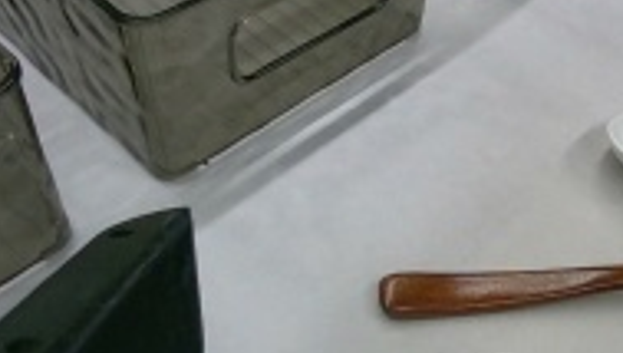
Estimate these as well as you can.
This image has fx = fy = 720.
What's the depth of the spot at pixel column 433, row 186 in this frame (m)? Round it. 0.28 m
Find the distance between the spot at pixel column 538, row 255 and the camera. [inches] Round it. 10 in
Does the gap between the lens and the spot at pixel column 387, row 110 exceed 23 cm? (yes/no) Yes
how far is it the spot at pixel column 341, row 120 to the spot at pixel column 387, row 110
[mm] 21 mm
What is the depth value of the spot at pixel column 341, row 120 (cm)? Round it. 31 cm
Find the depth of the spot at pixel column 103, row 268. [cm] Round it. 8 cm
